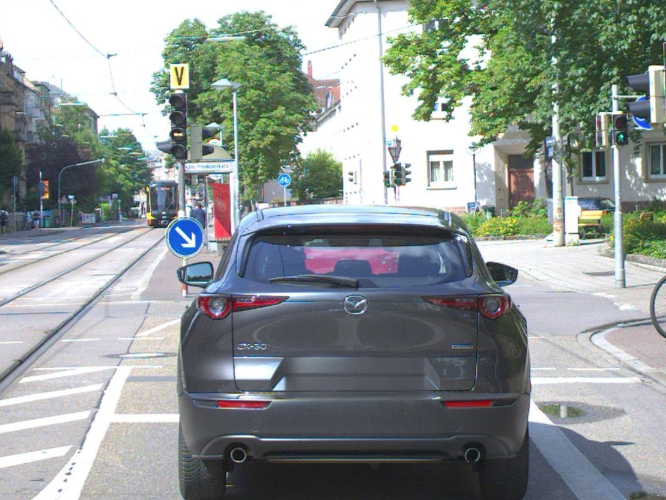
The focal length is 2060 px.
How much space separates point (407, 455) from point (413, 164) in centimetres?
6658

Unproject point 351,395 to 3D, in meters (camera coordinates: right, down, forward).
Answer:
(0.08, 0.68, 9.72)

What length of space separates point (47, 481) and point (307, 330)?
2.35m

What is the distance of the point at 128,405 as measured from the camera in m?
15.5

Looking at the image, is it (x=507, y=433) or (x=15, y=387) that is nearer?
(x=507, y=433)

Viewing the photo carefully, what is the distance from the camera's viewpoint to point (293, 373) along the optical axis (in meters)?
9.69

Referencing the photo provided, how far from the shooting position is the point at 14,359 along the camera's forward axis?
1992 cm

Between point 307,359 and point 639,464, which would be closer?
point 307,359

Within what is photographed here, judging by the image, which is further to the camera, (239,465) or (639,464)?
(639,464)

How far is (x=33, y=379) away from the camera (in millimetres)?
17781

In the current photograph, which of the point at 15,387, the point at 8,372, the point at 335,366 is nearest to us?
the point at 335,366

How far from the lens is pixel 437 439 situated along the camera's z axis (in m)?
9.64

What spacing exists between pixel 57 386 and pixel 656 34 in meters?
27.2

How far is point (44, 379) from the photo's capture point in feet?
57.9

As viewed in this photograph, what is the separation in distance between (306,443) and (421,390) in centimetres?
60

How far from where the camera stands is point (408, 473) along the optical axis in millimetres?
9847

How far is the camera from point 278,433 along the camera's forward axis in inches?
380

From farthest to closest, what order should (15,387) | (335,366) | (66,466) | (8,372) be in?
(8,372), (15,387), (66,466), (335,366)

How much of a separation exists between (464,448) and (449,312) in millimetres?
634

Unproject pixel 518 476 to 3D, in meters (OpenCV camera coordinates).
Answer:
(0.91, 1.10, 10.04)

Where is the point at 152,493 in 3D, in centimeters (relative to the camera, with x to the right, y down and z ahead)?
(-95, 127, 1085)

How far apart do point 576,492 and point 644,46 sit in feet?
96.3

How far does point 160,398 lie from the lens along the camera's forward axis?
627 inches
